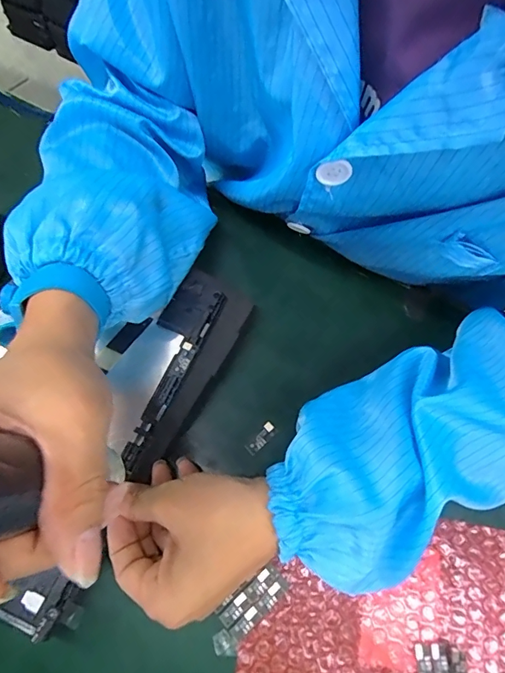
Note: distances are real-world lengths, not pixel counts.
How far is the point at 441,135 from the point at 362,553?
0.201m

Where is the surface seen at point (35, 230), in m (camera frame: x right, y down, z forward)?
(-0.120, -0.059, 0.241)

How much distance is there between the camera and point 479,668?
0.264 m

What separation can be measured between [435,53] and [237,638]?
329 millimetres

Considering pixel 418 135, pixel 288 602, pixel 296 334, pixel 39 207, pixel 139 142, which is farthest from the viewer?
pixel 296 334

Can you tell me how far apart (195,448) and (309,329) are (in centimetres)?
12.7

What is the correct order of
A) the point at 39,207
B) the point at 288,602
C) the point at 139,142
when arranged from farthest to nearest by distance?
the point at 139,142 > the point at 288,602 > the point at 39,207

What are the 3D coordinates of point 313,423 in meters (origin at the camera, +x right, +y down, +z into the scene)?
(0.033, 0.047, 0.236)

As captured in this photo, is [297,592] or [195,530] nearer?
[195,530]

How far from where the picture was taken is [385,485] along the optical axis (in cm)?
21.8

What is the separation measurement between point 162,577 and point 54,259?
177 millimetres

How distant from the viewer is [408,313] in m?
0.354

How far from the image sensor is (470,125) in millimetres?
171

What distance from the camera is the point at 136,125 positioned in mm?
292

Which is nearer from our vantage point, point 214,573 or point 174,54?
point 214,573

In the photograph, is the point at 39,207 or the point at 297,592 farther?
the point at 297,592

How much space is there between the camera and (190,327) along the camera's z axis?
0.315 metres

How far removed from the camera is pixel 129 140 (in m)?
0.304

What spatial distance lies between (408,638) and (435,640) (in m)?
0.016

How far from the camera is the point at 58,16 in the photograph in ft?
3.655

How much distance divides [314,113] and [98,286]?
0.490 feet

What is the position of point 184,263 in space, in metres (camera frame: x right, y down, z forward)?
(-0.050, -0.054, 0.319)

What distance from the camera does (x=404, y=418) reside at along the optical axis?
240 millimetres
